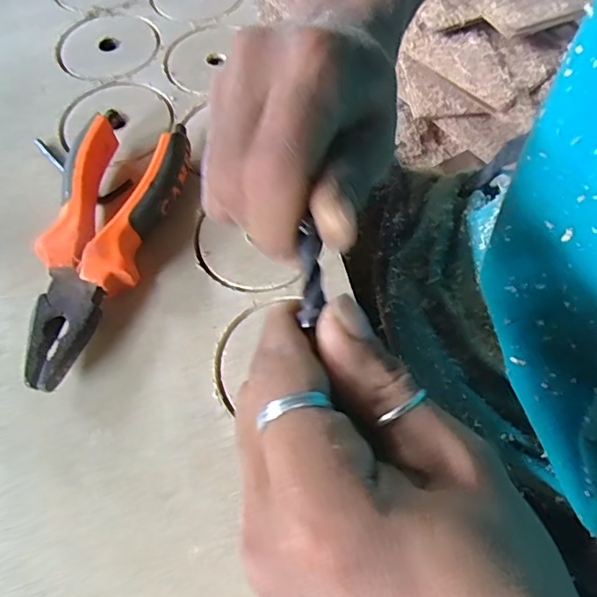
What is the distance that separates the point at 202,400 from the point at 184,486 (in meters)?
0.04

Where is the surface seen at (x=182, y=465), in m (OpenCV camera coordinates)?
(-0.048, 0.069, 0.201)

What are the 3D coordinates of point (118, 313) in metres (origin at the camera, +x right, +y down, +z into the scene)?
(-0.086, 0.007, 0.232)

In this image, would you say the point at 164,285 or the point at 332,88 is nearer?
the point at 332,88

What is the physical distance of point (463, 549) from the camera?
105mm

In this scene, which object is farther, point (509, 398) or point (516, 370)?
point (509, 398)

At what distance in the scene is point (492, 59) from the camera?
77.7 centimetres

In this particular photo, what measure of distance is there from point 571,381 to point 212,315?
0.558ft

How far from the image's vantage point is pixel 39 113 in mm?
296

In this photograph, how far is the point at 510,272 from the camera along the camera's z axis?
242mm

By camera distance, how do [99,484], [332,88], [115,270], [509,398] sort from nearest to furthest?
[332,88], [99,484], [115,270], [509,398]

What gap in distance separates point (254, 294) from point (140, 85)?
0.543 feet

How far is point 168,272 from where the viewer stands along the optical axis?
0.795ft

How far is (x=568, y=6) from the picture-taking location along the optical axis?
2.502ft

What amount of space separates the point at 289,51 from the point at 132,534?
7.22 inches

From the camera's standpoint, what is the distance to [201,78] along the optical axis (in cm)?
30.6

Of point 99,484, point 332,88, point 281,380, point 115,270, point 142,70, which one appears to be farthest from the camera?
point 142,70

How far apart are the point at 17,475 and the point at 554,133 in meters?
0.27

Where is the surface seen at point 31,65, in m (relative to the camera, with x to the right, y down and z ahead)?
(-0.174, -0.152, 0.318)

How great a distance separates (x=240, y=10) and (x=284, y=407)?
0.31m

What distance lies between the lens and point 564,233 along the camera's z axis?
225 mm

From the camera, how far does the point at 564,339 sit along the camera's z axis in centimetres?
22.8
